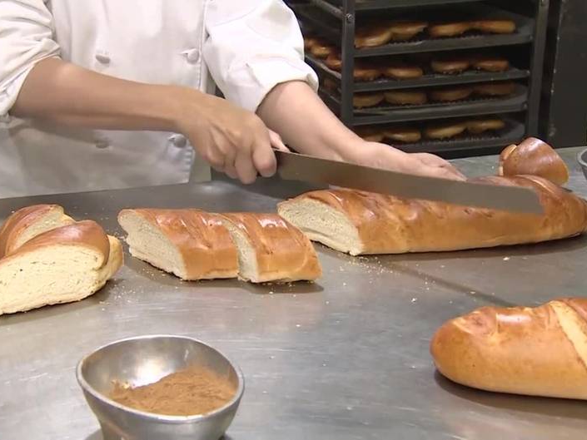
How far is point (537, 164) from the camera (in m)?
1.750
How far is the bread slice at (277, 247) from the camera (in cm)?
140.5
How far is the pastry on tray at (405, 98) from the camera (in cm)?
293.2
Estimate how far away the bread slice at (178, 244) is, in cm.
142.8
